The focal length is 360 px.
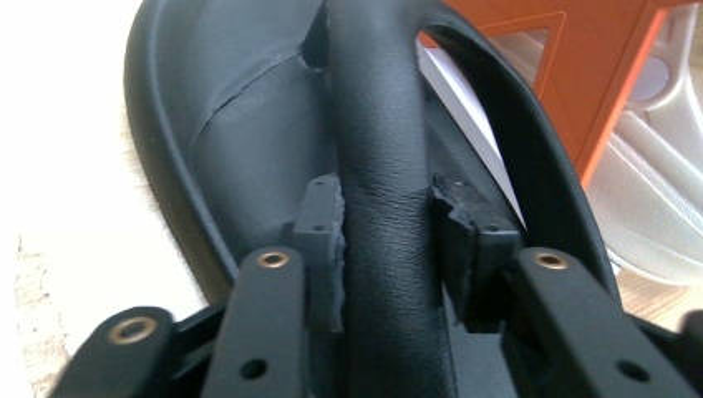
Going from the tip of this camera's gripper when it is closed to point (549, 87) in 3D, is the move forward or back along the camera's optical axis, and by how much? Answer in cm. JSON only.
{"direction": "forward", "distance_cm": 2.5}

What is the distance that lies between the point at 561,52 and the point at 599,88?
0.02 metres

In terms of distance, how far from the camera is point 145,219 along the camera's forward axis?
11.1cm

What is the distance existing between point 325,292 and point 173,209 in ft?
0.16

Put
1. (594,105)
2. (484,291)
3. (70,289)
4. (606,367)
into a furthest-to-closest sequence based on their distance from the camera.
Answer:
1. (594,105)
2. (70,289)
3. (484,291)
4. (606,367)

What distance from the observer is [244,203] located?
0.11 m

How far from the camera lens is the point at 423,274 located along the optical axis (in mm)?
92

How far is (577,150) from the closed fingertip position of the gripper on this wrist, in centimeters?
8.1

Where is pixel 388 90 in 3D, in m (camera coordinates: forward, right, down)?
(0.100, 0.010, -0.030)

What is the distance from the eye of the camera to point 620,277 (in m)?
0.18

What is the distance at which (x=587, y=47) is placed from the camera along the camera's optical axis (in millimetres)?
122

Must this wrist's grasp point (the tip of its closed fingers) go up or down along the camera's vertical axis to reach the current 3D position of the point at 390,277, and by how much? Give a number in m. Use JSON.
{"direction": "down", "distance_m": 0.018}

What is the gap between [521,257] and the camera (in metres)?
0.07

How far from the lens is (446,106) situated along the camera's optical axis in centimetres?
17.8

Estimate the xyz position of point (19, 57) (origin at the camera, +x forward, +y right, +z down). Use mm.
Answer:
(118, -109, -47)

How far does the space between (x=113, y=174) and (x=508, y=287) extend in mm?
119

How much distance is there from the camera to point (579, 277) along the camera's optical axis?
0.07 metres

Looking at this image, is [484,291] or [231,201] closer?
[484,291]

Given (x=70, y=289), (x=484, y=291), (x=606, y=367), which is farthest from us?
(x=70, y=289)

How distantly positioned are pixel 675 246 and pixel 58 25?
0.817 feet

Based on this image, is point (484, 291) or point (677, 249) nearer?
point (484, 291)

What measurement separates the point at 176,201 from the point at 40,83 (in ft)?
0.23

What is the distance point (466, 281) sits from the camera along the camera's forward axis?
79 millimetres

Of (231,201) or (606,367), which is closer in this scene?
(606,367)

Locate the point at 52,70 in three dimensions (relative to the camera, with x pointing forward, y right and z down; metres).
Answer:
(0.120, -0.101, -0.043)

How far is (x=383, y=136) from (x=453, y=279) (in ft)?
0.14

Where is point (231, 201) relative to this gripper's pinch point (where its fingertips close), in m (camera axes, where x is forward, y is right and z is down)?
(0.000, -0.047, -0.001)
